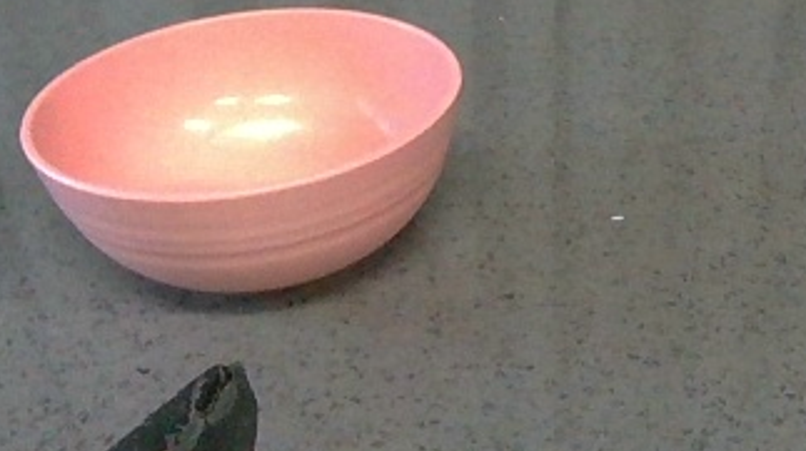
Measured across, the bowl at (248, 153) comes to 11.7 centimeters.
